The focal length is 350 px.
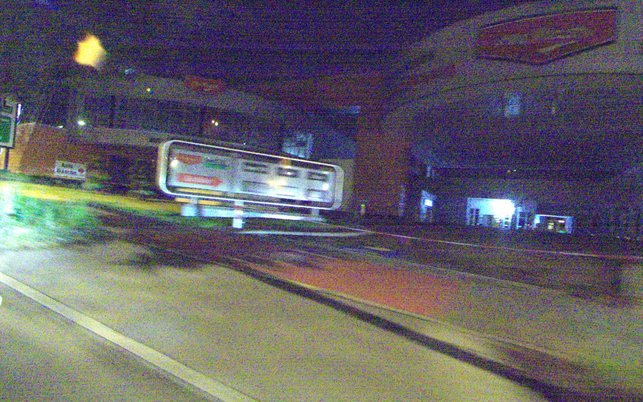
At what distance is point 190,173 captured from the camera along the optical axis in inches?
567

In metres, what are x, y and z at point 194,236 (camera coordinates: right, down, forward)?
(-3.54, 0.96, 9.74)

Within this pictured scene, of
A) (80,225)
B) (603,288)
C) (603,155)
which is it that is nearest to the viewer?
(603,288)

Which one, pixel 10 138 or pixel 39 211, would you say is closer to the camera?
pixel 39 211

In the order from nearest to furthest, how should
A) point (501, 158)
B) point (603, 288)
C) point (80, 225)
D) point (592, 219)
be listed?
point (603, 288) → point (80, 225) → point (501, 158) → point (592, 219)

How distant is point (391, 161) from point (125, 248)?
3752 cm

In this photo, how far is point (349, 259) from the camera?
8.77m

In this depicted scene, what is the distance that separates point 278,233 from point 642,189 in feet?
166

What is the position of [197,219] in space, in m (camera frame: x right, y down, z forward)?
(-4.86, 0.71, 13.71)

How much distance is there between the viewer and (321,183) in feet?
55.6

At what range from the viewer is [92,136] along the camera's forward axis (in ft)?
118

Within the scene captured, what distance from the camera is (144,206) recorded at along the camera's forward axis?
53.4 ft

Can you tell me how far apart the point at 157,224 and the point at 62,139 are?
110 ft

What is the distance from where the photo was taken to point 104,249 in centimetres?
705

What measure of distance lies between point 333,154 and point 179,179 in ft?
123

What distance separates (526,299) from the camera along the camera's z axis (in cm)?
637

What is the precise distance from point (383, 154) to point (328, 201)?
27.3 meters

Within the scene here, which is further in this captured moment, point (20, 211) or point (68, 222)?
point (20, 211)

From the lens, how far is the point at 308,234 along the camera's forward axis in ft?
41.0

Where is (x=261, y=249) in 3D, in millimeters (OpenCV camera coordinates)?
(-1514, 1175, 8820)

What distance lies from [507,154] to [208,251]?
4864 centimetres

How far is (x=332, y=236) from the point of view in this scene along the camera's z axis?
1286cm
